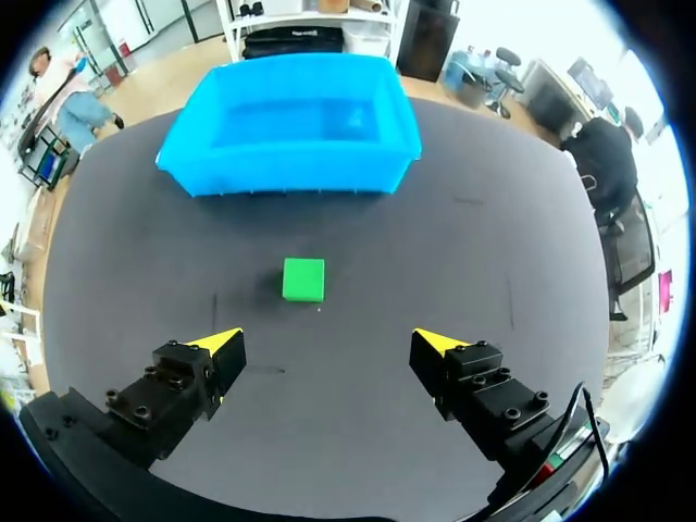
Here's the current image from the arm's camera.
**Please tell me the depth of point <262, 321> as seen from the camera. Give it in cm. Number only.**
18.4

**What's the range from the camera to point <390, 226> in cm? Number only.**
21.2

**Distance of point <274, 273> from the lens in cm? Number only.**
19.7

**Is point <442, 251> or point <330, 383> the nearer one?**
point <330, 383>

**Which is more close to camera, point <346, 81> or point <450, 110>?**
point <346, 81>

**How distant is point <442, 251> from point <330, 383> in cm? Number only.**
15.8

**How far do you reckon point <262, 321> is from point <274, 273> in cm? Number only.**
4.3

